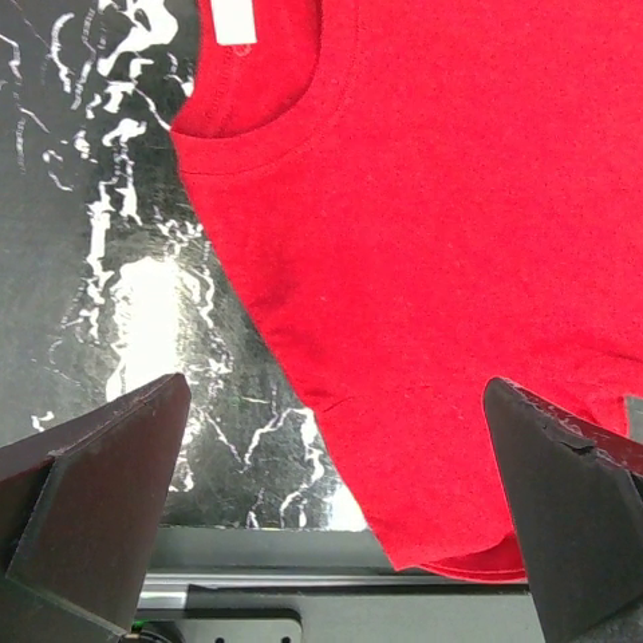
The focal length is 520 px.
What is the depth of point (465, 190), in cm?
31.1
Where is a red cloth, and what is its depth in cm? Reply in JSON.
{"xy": [454, 194], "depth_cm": 31.0}
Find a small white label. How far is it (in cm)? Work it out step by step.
Location: (231, 23)
Edge pixels: (213, 23), (254, 19)
Apparent size = sqrt((254 - 213)^2 + (23 - 19)^2) = 41 px
Actual size: about 2.2 cm
Distance from the camera = focal length * actual size / apparent size = 520 * 2.2 / 41 = 27.9 cm
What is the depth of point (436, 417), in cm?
31.9
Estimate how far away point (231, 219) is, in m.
0.287
